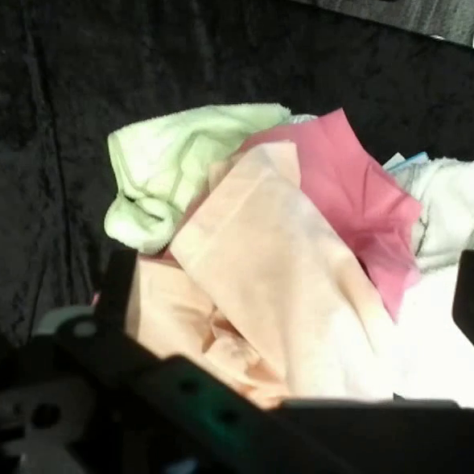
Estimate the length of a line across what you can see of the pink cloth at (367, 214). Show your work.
Real span ≈ 13.9 cm
Edges: (285, 125), (417, 269)
Apparent span = √((417 − 285)² + (269 − 125)²) = 195 px
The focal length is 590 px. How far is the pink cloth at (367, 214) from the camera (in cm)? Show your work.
Distance = focal length × real span ÷ apparent span = 590 × 13.9 ÷ 195 = 42.1 cm
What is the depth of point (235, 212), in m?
0.389
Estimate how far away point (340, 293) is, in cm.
37.5
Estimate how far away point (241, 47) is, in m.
0.469
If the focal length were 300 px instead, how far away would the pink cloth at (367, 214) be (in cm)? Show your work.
Distance = focal length × real span ÷ apparent span = 300 × 13.9 ÷ 195 = 21.4 cm
